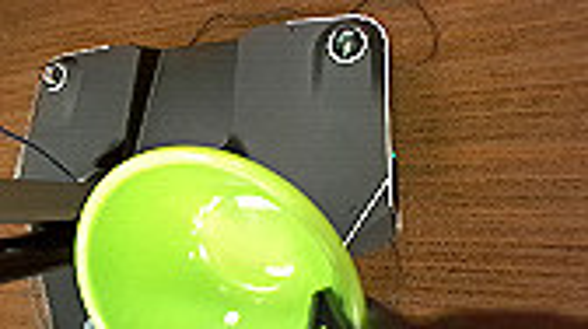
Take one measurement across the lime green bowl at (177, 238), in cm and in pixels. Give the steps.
Real size: about 10.6 cm
Endpoints: (78, 238), (337, 238)
Apparent size = 337 - 78 = 259 px
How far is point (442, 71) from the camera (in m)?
0.566
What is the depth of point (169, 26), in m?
0.729
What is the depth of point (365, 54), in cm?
44.9
